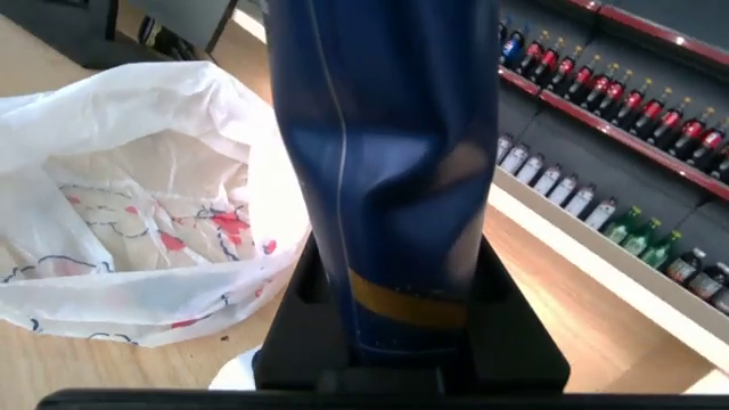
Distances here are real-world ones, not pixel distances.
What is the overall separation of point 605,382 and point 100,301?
48.2cm

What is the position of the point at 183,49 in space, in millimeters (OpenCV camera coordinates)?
(-363, -317, 764)

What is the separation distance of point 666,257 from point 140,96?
1.672 meters

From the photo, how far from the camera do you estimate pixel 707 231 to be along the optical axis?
1.305 m

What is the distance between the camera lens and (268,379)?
0.217 ft

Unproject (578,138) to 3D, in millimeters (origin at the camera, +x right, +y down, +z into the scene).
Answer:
(872, -274, 1529)

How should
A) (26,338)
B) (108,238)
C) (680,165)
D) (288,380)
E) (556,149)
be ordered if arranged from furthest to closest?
(556,149)
(680,165)
(108,238)
(26,338)
(288,380)

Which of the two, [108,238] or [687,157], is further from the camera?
[687,157]

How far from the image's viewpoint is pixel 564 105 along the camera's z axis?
1.521 meters

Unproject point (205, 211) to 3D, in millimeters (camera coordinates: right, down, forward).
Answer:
(-172, 6, 414)

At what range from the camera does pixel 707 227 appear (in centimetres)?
130.3

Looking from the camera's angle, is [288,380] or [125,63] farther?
[125,63]

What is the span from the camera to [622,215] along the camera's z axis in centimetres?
143.1

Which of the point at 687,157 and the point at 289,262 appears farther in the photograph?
the point at 687,157

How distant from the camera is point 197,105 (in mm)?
432

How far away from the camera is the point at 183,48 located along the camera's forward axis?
76.4 centimetres

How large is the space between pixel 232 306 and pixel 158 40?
691 millimetres

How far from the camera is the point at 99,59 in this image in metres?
0.613

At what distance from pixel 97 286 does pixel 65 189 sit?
0.504 feet

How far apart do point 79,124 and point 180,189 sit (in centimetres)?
11.3

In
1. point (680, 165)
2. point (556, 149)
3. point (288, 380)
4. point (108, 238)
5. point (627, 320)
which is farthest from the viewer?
point (556, 149)

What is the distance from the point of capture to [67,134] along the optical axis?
340 millimetres

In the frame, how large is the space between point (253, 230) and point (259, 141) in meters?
0.101
